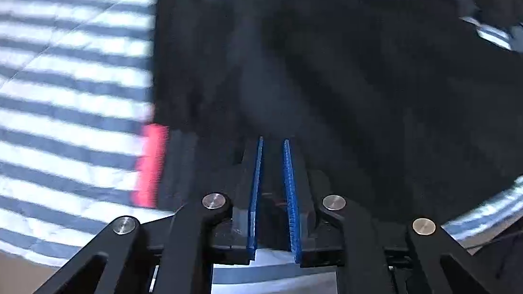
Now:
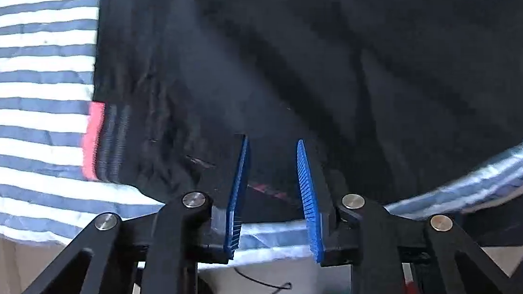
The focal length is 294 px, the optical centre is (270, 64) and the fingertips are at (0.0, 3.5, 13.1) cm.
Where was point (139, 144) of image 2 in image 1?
[205, 175]
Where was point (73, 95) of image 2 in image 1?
[120, 111]
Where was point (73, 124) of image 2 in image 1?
[121, 144]
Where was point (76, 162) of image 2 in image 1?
[123, 186]
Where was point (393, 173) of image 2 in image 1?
[415, 208]
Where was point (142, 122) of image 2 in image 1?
[208, 151]
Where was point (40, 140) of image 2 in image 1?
[75, 156]
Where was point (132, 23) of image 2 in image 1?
[193, 43]
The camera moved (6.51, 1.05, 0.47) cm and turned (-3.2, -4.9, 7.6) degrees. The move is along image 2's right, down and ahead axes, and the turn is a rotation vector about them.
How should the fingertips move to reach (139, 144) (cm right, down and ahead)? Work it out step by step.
In image 1: (205, 175)
Lens distortion: too large to triangulate
Estimated depth: about 17.2 cm
Right of the camera: about -8.5 cm
Down from the camera: about 5.2 cm
Offset = (right, down, depth) - fingertips = (-8.5, 5.2, 17.2) - (0.0, 3.5, 13.1) = (-8.5, 1.7, 4.1) cm
Is that point where the fingertips would close? no
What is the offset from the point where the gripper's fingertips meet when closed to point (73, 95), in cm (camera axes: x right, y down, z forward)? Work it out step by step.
In image 1: (120, 111)
Lens distortion: too large to triangulate
Estimated depth: about 17.1 cm
Right of the camera: about -13.8 cm
Down from the camera: about 2.2 cm
Offset = (right, down, depth) - fingertips = (-13.8, 2.2, 17.1) - (0.0, 3.5, 13.1) = (-13.8, -1.3, 4.0) cm
Is that point where the fingertips would close? no
